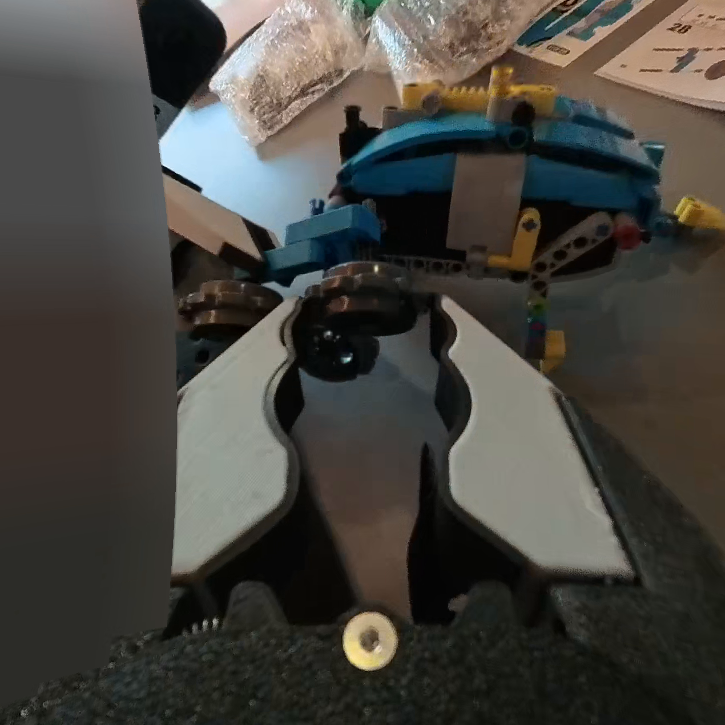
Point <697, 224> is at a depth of 0.201 m.
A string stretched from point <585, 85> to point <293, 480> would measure 0.331 m.
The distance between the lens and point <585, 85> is 0.289 m.
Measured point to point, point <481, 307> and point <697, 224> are 0.102 m apart.
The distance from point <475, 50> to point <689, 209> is 0.202 m.
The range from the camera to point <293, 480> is 0.076 m.
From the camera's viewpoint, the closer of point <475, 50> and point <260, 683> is point <260, 683>.
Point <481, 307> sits 0.244 m from the camera.
